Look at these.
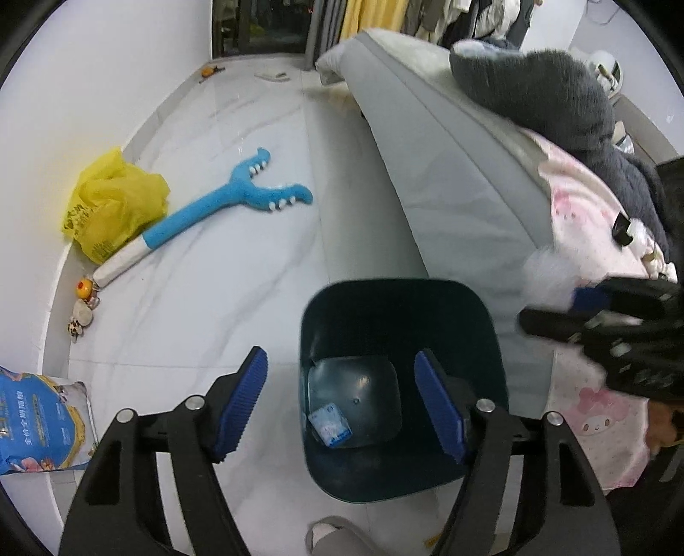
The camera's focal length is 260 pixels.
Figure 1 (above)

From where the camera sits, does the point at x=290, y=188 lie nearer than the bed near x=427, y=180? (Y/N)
N

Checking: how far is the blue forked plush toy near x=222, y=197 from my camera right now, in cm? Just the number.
61.5

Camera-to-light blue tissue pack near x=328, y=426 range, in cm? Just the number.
42.1

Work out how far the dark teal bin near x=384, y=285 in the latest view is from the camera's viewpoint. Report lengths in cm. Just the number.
28.7

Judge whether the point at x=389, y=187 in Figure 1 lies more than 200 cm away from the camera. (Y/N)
N

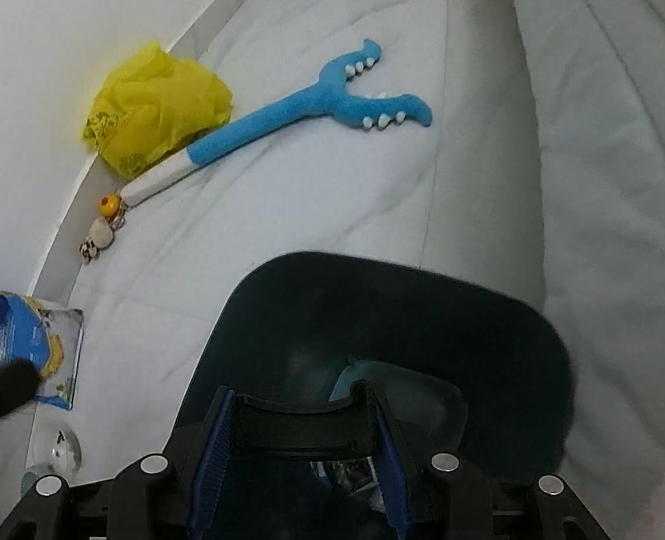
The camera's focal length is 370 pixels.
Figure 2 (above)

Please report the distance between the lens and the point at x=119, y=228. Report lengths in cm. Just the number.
70.2

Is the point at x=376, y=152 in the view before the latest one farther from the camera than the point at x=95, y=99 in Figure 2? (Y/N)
Y

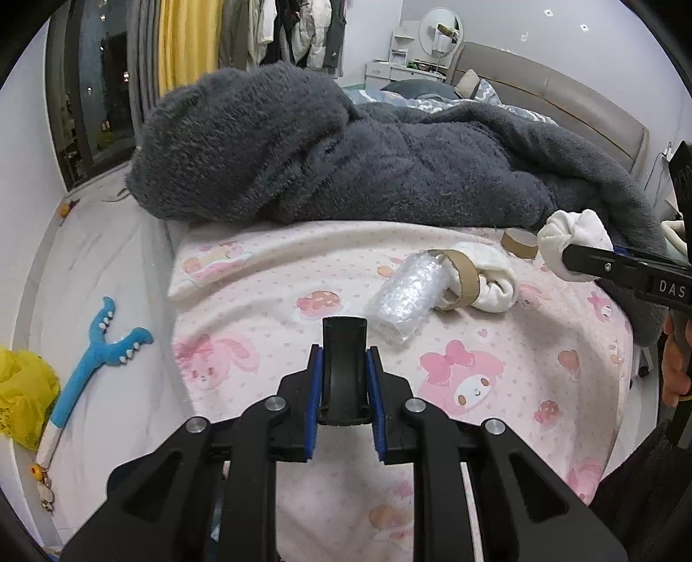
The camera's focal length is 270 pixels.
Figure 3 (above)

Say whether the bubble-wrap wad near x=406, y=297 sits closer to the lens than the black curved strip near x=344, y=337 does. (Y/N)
N

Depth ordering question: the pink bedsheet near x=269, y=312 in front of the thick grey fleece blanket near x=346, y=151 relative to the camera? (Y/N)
Y

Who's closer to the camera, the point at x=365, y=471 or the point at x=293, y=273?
point at x=365, y=471

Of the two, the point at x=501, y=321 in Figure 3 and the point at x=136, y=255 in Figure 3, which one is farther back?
point at x=136, y=255 in Figure 3

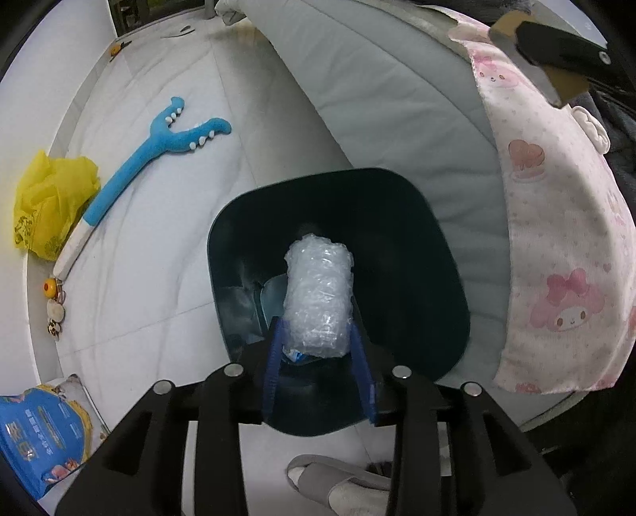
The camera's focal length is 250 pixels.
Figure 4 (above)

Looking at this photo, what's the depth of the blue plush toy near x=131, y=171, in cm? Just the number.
46.6

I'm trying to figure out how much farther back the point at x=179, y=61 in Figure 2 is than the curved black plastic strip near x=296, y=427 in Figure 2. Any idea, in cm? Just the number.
60.2

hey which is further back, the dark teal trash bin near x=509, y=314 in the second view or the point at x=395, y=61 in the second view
point at x=395, y=61 in the second view

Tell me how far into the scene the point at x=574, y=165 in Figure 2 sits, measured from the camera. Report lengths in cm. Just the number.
21.9

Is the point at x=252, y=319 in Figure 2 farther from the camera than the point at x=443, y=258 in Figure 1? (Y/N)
N

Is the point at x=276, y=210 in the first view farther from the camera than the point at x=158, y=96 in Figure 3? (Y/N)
N

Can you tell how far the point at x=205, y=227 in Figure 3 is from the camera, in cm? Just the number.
23.2

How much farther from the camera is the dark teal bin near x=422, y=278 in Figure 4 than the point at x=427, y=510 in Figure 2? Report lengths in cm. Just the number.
21.3

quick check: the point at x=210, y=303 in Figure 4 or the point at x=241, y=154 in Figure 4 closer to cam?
point at x=210, y=303 in Figure 4

